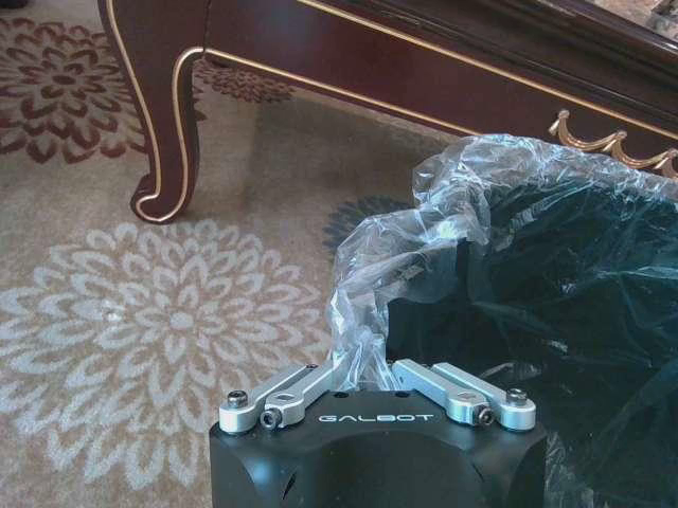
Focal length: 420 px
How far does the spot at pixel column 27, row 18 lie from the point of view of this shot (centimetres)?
It's 99.4 centimetres away.
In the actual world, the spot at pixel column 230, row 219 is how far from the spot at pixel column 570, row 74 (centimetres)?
My estimate is 57.8 centimetres.
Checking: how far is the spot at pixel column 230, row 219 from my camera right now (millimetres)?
767 millimetres from the camera.
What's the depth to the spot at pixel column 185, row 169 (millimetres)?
Depth: 633 millimetres.
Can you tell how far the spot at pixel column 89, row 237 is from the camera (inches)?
Close to 25.2 inches.
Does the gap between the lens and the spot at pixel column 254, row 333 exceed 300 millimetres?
Yes.
